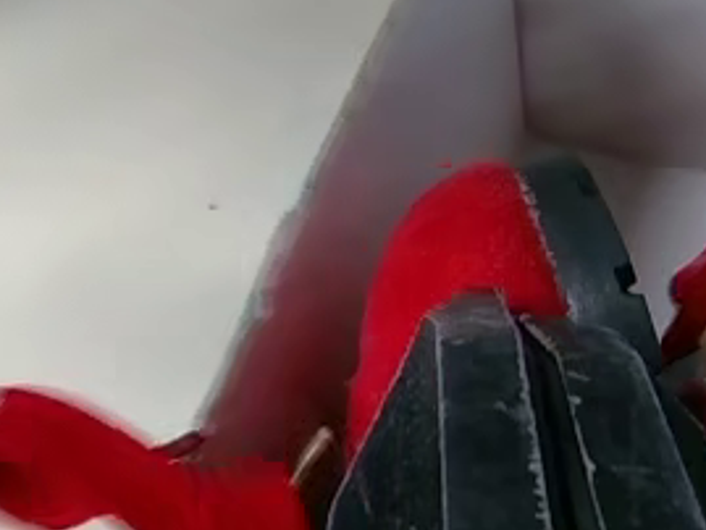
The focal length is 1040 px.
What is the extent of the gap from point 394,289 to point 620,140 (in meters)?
0.104

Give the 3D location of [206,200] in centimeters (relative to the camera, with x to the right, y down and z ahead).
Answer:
(-3.0, -1.3, 22.0)

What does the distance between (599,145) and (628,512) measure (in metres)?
0.159

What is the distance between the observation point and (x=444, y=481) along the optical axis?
0.065 metres

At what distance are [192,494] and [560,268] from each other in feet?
0.147

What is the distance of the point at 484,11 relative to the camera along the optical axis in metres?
0.178

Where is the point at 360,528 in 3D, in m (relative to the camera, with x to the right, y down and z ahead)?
(0.001, 0.017, 0.067)

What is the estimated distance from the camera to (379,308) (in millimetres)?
125

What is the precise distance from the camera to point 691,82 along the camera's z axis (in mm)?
189

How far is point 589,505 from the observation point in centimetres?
6.4

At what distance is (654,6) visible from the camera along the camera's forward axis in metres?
0.176

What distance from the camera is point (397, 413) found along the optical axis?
7.4 cm

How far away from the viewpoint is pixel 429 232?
123mm

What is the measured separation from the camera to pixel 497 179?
0.409 ft

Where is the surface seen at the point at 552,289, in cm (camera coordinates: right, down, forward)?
(2.0, 0.2, 10.5)
